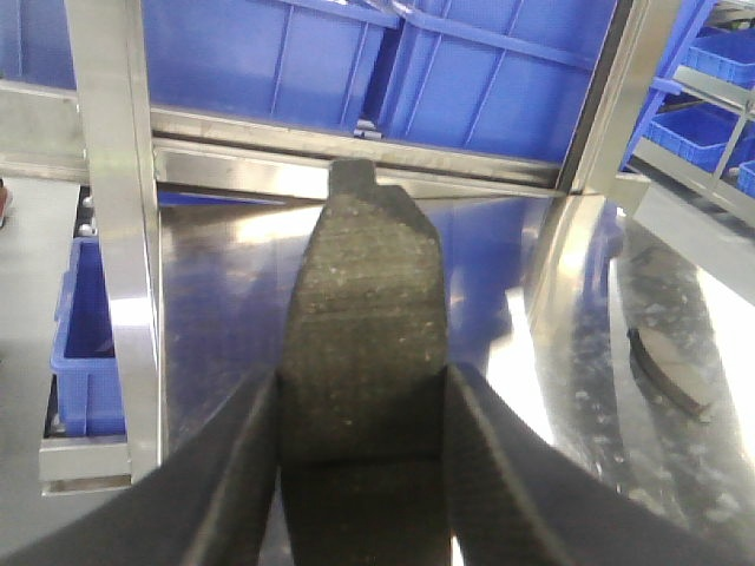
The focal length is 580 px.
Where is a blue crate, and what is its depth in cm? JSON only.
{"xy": [83, 362], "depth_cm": 83.8}
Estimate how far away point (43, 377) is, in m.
1.405
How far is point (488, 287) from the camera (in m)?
0.613
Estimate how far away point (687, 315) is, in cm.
61.7
